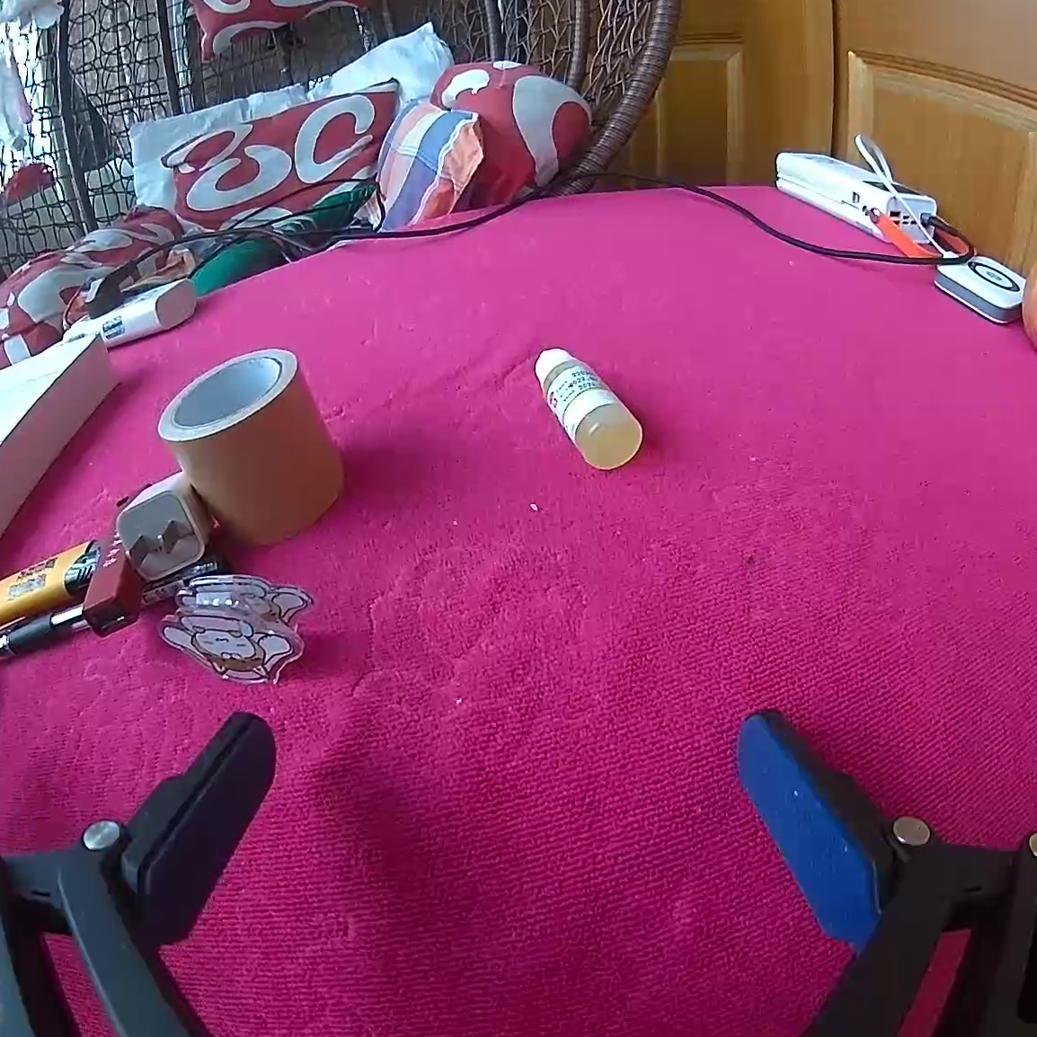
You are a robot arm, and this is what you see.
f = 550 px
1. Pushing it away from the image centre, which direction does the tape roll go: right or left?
left
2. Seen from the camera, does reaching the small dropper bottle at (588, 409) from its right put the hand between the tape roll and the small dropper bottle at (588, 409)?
no
